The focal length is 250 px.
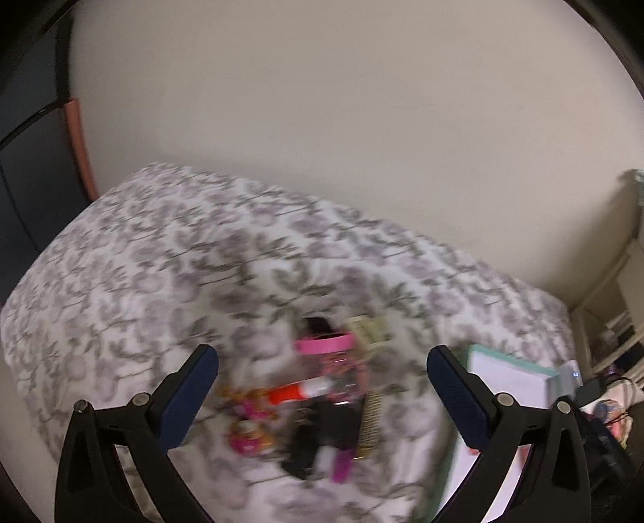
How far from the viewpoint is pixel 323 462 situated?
206 mm

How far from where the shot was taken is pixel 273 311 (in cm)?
31.9

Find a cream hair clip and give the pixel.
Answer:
(368, 330)

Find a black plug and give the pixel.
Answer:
(318,435)

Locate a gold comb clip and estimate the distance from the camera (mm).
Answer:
(368, 421), 224 mm

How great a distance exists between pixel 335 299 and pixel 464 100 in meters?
0.40

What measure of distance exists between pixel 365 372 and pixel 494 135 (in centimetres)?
43.2

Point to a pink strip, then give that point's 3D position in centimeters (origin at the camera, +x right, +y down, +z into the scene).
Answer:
(324, 344), at (0.4, 7.0, 25.0)

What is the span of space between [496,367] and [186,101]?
868 millimetres

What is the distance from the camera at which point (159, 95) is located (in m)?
0.45

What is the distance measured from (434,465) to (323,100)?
1.926 feet

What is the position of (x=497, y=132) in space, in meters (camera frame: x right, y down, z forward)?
(0.303, -0.248, 0.290)

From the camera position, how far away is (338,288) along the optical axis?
355 millimetres

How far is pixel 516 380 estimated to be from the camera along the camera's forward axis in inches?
10.70

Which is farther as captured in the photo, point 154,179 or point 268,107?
point 154,179

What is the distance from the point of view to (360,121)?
14.94 inches

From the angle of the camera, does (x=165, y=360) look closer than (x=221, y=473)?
No

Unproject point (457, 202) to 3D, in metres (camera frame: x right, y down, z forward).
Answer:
(0.259, -0.142, 0.405)

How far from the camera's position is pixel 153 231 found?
1.279 feet

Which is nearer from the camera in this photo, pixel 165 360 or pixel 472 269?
pixel 165 360

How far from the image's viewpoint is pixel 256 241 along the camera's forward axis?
398 mm
